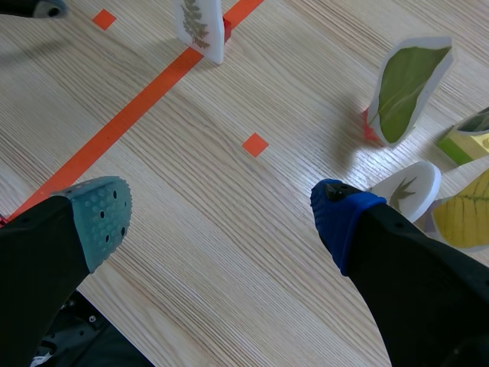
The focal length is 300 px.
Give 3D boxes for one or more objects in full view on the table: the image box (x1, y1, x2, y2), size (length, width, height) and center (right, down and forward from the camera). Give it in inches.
1. white fern leaf card: [367, 37, 454, 148]; [3.0, 0.4, 5.3]; [5.0, -2.9, 10.0] in
2. green leaf cutout: [377, 47, 452, 144]; [2.6, 0.4, 4.9]; [5.0, -2.8, 10.2] in

